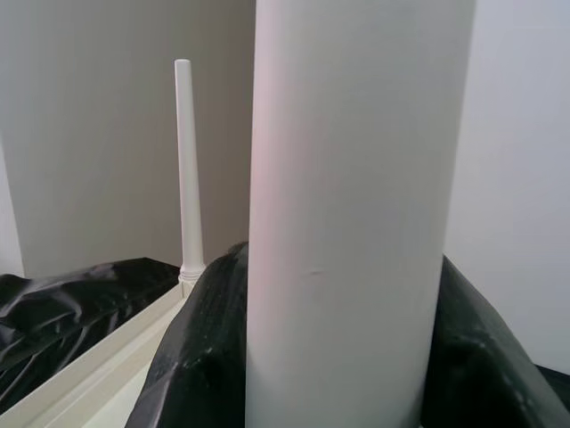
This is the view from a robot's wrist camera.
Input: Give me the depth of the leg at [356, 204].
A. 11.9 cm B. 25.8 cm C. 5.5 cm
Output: C
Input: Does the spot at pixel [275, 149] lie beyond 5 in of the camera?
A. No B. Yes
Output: A
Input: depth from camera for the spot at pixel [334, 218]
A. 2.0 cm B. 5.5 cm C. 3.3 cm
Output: B
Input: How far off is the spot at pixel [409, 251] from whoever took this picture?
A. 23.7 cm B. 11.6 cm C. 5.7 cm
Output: C
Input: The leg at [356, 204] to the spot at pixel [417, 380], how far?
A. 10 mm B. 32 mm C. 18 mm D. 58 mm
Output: B
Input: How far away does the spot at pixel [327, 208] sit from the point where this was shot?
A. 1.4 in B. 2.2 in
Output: B
